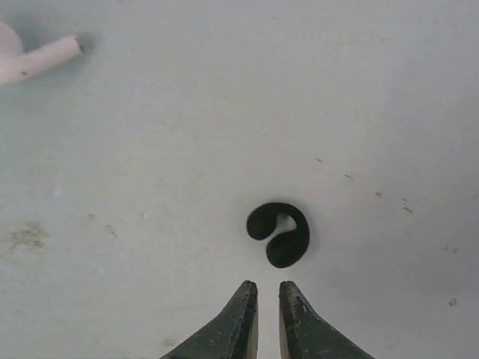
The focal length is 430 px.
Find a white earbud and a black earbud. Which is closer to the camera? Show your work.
White earbud: at (4, 64), depth: about 12.7 cm
Black earbud: at (289, 244), depth: about 17.6 cm
Compare the depths: 12.7 < 17.6
Closer to the camera: white earbud
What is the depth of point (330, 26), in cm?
15.1
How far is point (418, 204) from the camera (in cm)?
18.3
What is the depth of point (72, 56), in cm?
13.7
